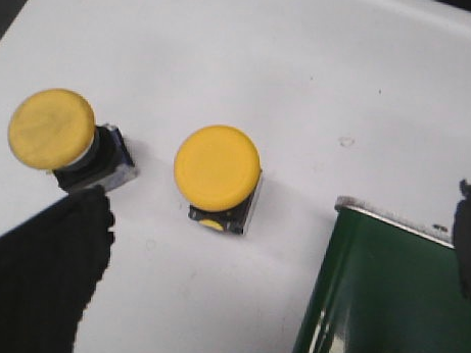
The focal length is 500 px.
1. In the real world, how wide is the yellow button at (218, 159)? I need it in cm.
3.7 cm.
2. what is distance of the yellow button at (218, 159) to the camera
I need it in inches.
8.6 in.
